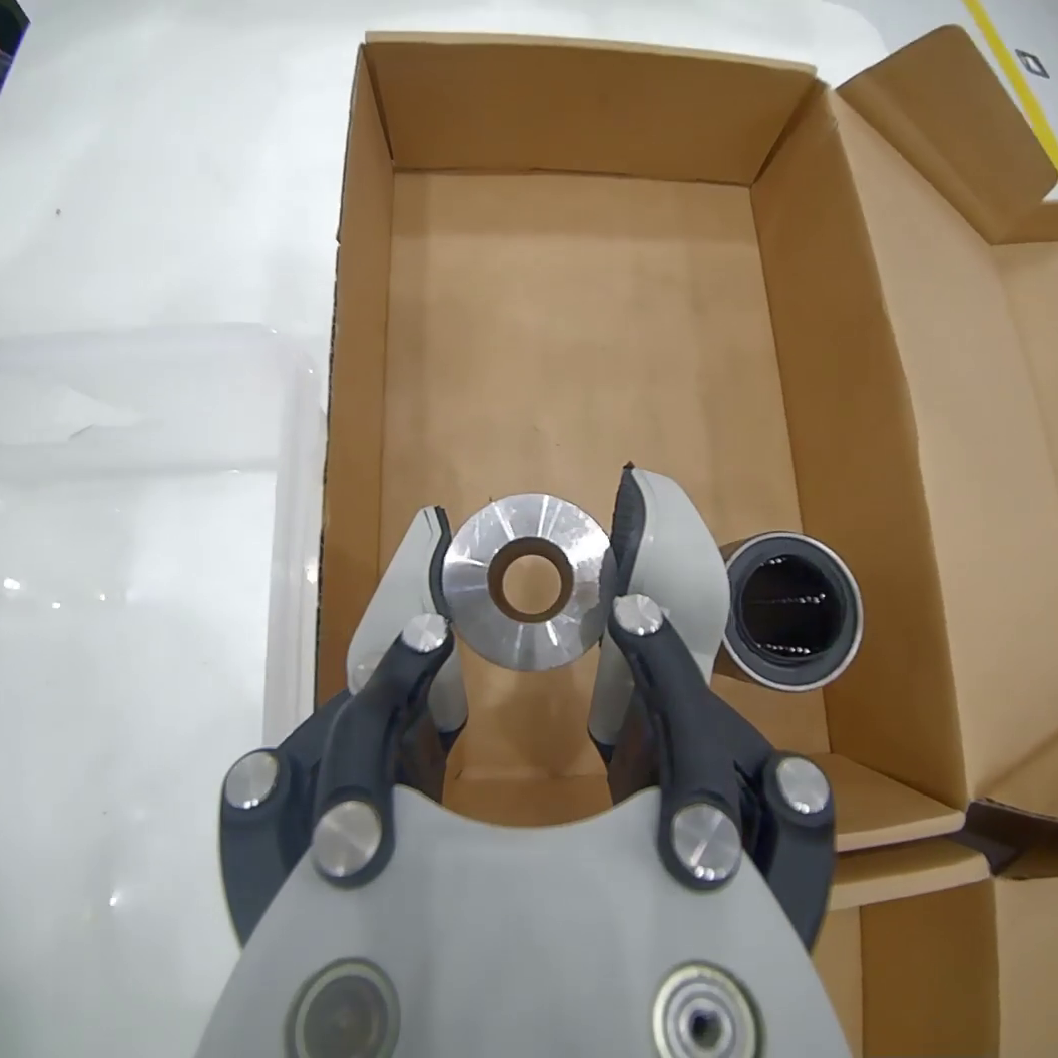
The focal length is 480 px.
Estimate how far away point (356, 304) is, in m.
0.187
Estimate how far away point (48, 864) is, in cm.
18.2
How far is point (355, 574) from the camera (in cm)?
17.6
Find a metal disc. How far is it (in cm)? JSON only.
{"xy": [531, 523], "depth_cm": 11.3}
